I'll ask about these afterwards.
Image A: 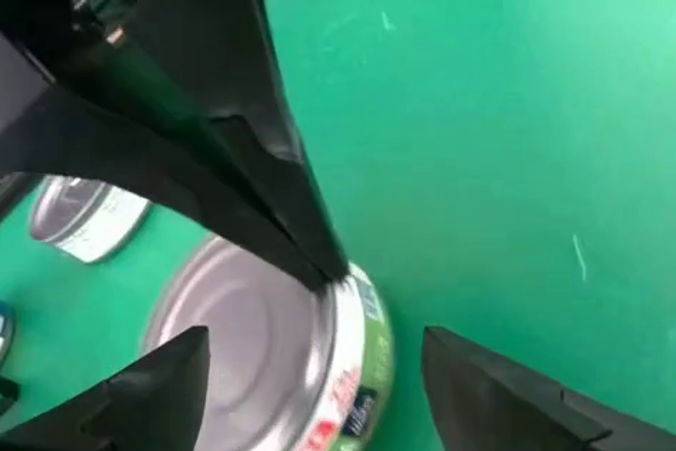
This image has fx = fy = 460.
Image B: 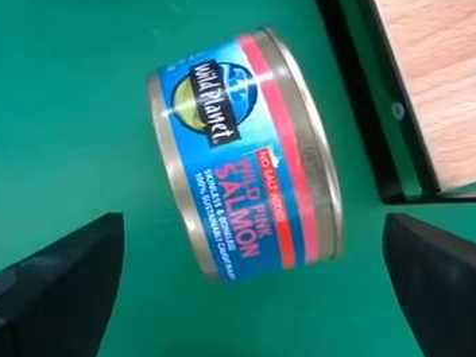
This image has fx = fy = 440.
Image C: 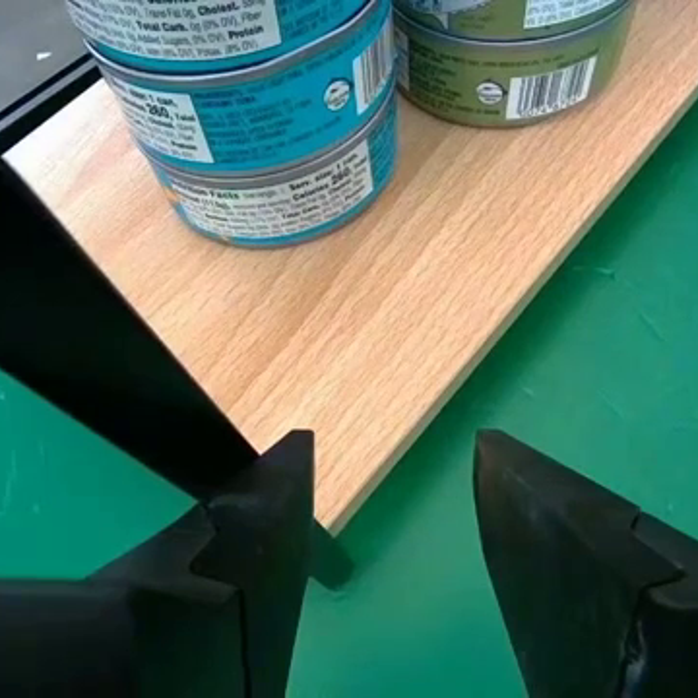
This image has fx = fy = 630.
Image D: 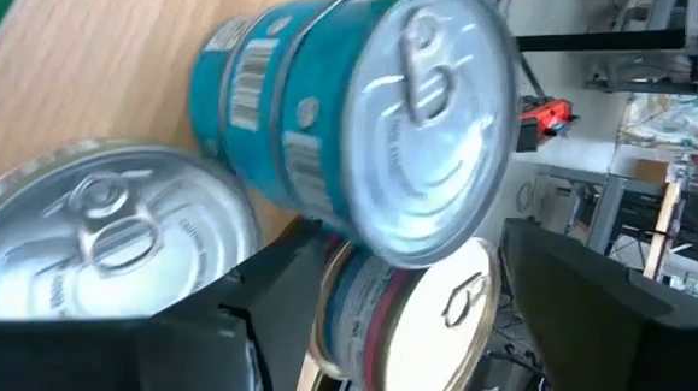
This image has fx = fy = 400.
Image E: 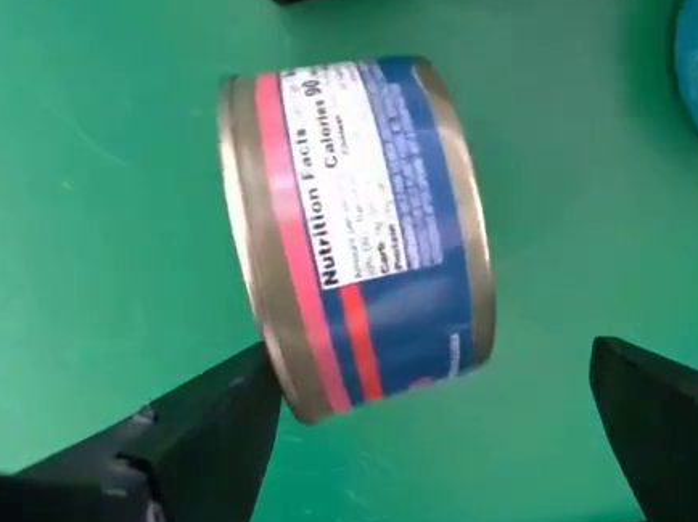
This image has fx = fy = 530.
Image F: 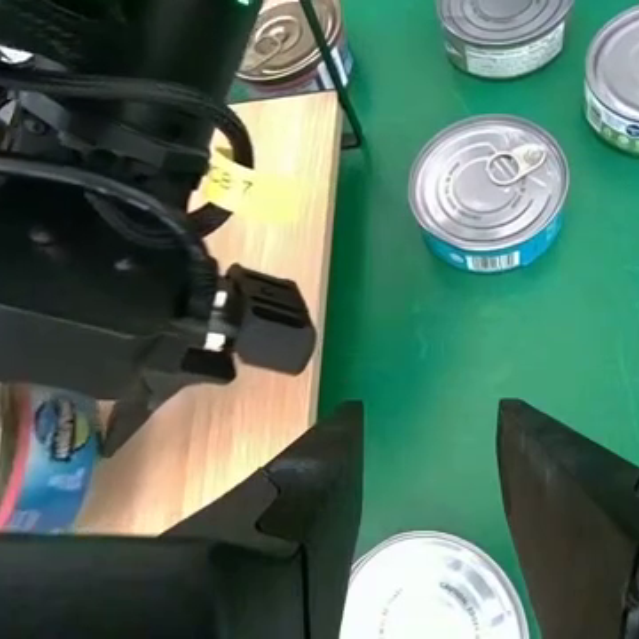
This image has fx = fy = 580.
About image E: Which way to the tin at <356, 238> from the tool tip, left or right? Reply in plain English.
Left, I think.
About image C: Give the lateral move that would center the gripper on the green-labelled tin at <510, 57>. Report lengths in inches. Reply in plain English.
Roughly 1.9 inches to the right for the green-labelled tin at <510, 57>.
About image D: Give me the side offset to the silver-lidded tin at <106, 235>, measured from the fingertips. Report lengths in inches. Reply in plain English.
3.5 inches to the left, roughly.
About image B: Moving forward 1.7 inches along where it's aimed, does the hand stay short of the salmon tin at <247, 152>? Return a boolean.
False
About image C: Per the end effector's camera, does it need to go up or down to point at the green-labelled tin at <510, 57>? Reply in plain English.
Up, toward the green-labelled tin at <510, 57>.
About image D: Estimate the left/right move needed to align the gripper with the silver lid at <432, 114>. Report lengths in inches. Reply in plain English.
About 0.3 inches to the right, I think.
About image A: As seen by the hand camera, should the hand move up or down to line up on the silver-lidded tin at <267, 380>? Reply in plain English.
Shift down.
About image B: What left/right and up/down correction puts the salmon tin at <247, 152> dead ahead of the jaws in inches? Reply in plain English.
You'd go 0.1 inches to the right and 0.6 inches up.
